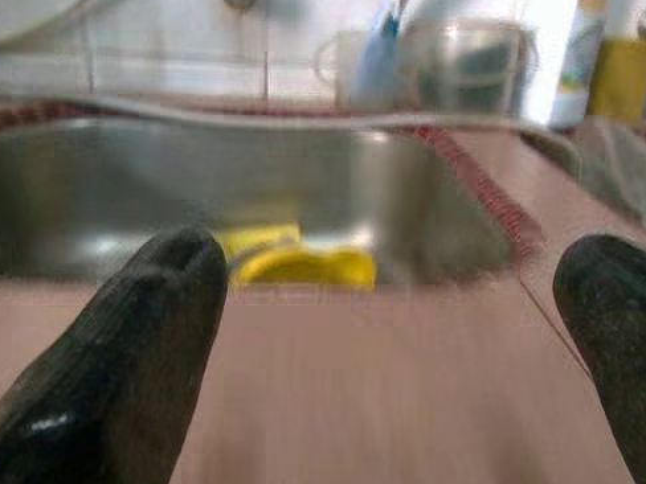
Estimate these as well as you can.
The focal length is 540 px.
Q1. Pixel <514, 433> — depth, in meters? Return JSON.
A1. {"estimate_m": 0.172}

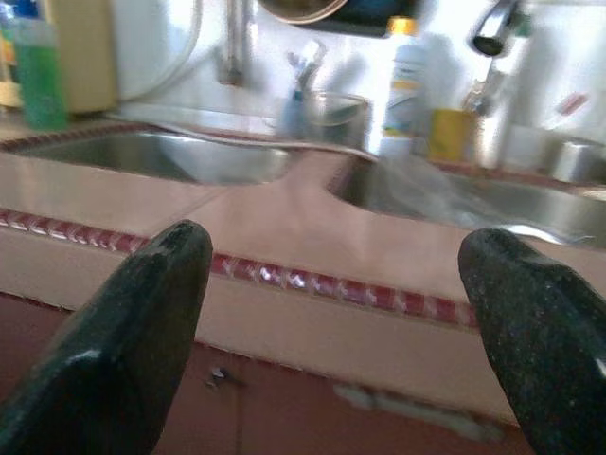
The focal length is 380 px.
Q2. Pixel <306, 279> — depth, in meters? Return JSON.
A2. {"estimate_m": 0.261}

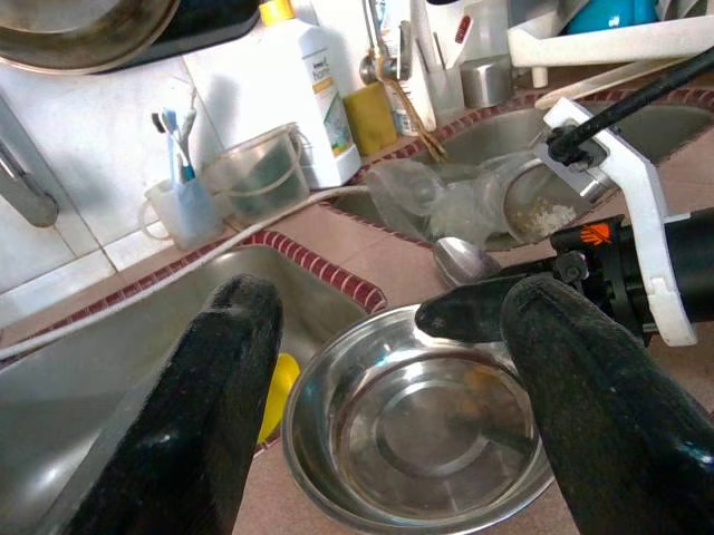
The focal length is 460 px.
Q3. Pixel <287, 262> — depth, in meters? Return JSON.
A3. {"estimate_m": 0.489}

